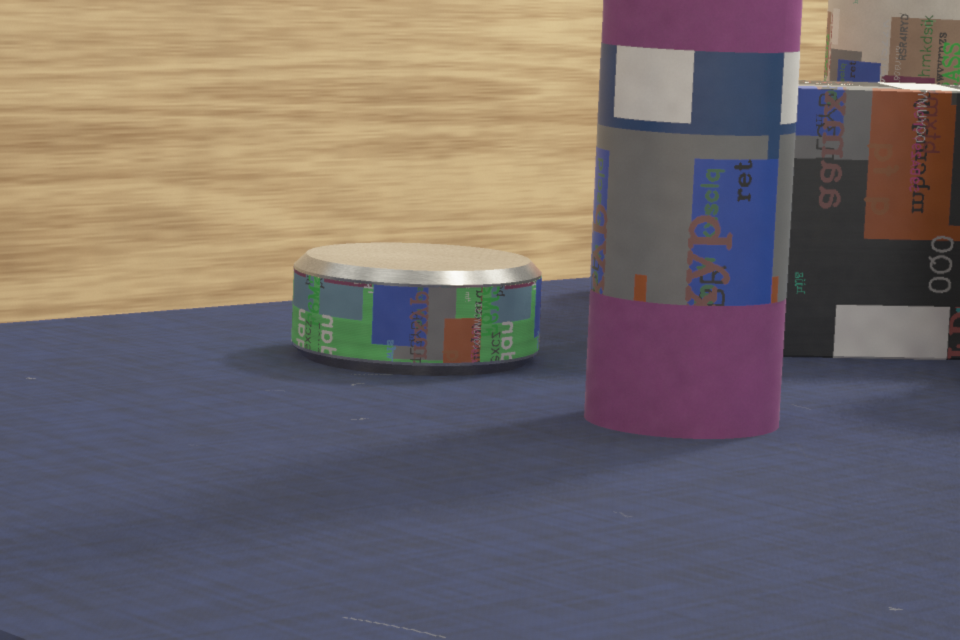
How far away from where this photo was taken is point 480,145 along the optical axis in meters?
1.604

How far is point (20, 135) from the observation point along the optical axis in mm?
1399

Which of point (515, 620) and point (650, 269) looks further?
point (650, 269)

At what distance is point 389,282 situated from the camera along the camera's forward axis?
93.4 centimetres

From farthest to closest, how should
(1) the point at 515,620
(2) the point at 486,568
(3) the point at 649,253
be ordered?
(3) the point at 649,253 → (2) the point at 486,568 → (1) the point at 515,620

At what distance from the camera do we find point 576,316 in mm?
1094

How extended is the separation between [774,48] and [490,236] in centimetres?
78.5

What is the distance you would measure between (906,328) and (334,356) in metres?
0.214

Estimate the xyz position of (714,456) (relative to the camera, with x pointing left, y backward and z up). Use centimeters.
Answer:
(-6.8, -82.1, -3.9)

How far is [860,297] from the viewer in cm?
101.3

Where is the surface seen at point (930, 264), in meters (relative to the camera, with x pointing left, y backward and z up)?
(-0.161, -1.015, 0.020)

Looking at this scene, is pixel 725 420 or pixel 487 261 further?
pixel 487 261

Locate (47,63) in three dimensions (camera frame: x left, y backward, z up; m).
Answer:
(0.213, -1.404, 0.127)

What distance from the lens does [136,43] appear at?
143.8 cm

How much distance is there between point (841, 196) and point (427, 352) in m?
0.170

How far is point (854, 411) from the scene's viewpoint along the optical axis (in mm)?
906

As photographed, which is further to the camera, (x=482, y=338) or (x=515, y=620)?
(x=482, y=338)

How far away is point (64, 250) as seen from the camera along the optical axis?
4.675 feet

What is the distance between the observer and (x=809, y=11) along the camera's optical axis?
5.821 feet

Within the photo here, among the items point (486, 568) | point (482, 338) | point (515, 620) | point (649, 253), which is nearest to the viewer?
point (515, 620)

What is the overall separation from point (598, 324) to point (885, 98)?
7.72 inches

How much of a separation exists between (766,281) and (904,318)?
18.0 cm

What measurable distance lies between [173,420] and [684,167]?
0.168m
